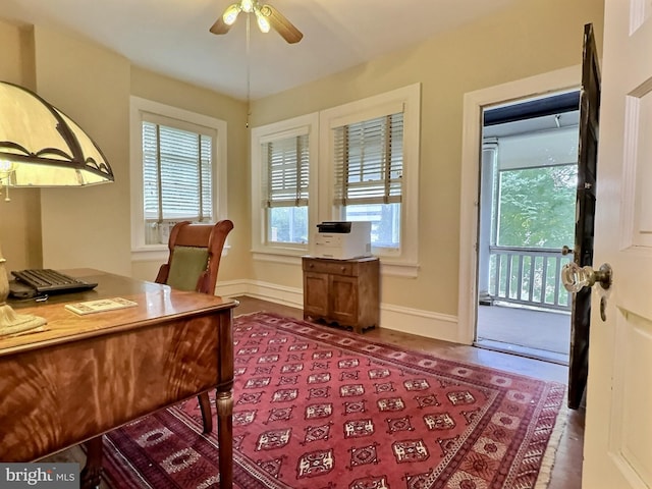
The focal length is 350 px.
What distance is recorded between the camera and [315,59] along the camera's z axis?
3576mm

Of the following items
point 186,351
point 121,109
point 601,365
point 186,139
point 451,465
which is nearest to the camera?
point 601,365

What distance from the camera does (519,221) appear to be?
5.14 metres

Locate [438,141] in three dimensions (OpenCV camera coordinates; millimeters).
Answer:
(1013, -930, 3150)

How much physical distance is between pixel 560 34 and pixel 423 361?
2578 mm

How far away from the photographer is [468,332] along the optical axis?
3029 millimetres

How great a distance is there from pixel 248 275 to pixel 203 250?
322 cm

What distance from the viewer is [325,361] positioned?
104 inches

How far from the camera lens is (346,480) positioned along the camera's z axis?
4.57 ft

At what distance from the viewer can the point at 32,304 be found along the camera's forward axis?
1132 mm

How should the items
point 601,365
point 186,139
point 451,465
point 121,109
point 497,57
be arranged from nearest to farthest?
point 601,365, point 451,465, point 497,57, point 121,109, point 186,139

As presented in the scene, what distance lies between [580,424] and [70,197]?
13.6 ft

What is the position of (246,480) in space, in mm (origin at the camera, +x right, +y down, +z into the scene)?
(-318, 939, 1395)

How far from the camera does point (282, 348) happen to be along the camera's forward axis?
2.87m

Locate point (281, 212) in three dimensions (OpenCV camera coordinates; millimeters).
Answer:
(-593, -429, 4684)

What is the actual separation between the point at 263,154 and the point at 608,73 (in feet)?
14.1

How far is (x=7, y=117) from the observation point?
2.48 ft

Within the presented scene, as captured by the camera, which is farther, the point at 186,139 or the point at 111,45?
the point at 186,139

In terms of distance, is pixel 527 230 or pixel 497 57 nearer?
pixel 497 57

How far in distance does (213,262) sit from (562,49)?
2.82m

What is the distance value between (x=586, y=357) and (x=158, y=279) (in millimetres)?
2577

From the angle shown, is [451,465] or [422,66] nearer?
[451,465]

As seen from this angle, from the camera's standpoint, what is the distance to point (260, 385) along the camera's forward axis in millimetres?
2219
